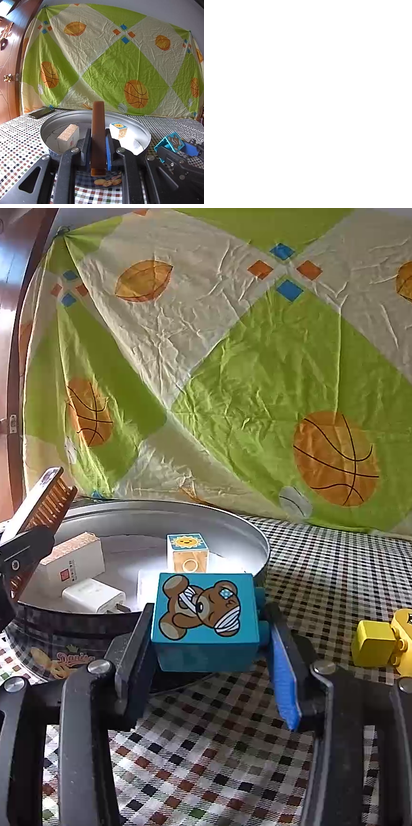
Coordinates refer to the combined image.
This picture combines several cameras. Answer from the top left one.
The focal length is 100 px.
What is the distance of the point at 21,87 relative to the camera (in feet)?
1.518

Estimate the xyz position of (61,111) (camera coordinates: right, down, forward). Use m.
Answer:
(-0.236, 0.051, 0.516)

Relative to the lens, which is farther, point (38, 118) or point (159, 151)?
point (38, 118)

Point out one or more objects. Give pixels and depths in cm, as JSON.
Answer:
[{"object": "block", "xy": [174, 142], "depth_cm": 10.3}, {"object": "round metal tin", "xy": [132, 123], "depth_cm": 29.1}, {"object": "cork-topped white box", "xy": [68, 136], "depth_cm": 19.4}, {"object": "phone", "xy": [41, 113], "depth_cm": 41.8}, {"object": "brown comb", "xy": [98, 135], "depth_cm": 10.4}]

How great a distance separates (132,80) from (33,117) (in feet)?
1.756

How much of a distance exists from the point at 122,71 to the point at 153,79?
0.191 m

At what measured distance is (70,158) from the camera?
64 millimetres

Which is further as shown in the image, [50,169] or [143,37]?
[143,37]

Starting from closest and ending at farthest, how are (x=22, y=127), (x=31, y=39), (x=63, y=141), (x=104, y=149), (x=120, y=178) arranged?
(x=104, y=149)
(x=120, y=178)
(x=63, y=141)
(x=22, y=127)
(x=31, y=39)

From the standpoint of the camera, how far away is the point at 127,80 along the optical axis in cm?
49.7

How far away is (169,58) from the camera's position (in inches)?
18.33

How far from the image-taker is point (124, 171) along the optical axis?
0.180ft

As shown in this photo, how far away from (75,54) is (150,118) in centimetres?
56.8

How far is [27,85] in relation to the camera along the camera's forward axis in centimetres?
48.8

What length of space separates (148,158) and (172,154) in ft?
0.200

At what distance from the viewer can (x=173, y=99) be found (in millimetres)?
512

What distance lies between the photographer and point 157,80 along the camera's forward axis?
0.494 metres

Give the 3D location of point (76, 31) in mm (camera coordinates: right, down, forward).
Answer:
(-146, -423, 441)
